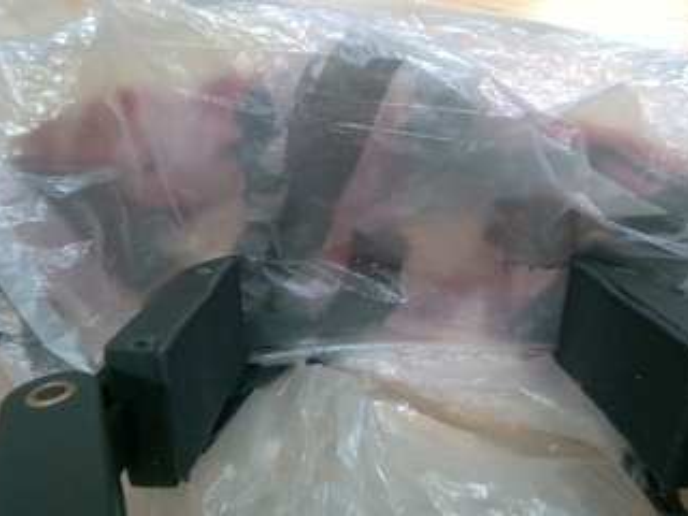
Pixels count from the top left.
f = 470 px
Query: What's the range from the camera to the surface at (312, 190)? Round it. Say it as you would aloud.
Result: nine centimetres
Query: What's the range from the camera to the plastic bag at (362, 130)? Round it. Say it as you would aloud.
Result: eight centimetres
Query: What's the range from the camera to the surface at (334, 392)? Round it. Say it as you would aloud.
Result: nine centimetres
Query: What's the range from the camera to the surface at (545, 140)? Round it. Say it as you would aloud.
Result: eight centimetres
Query: What's the range from the camera to the surface at (474, 228)? Round it. Say it as you would aloud.
Result: nine centimetres
